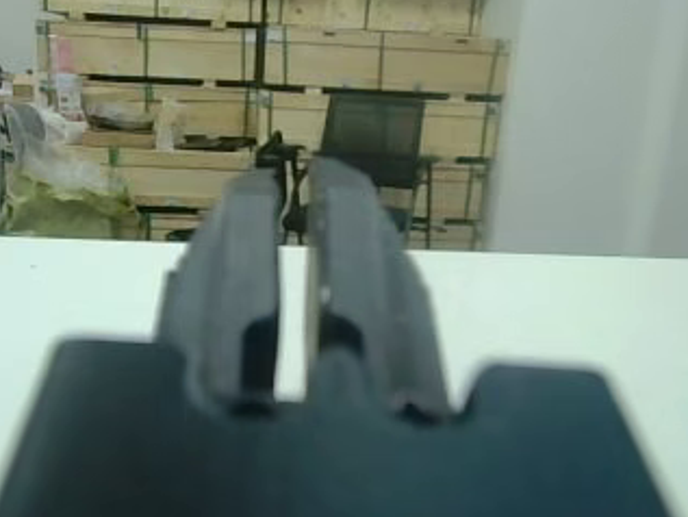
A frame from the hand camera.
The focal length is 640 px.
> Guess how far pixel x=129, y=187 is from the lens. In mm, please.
2725 millimeters
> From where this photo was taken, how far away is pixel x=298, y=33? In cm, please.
283.8 centimeters
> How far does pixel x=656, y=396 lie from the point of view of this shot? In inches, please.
17.1 inches
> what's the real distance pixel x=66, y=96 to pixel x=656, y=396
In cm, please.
288.4 centimeters
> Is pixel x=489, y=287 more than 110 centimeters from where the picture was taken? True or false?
false
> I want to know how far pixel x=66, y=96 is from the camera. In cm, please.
278.3 centimeters
